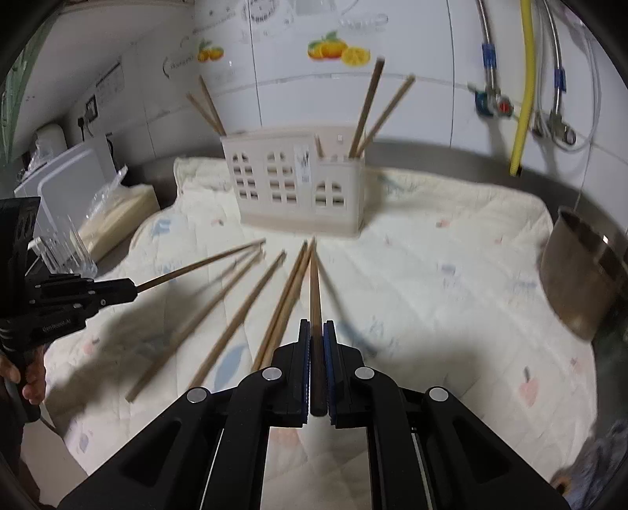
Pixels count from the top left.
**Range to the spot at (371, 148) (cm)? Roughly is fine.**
34cm

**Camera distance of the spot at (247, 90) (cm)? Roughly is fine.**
34cm

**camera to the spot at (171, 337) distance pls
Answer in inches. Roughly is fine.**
8in

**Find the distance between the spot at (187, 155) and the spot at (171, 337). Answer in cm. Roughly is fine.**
44cm

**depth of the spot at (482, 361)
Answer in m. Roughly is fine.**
0.16m

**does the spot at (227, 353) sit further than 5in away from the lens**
yes

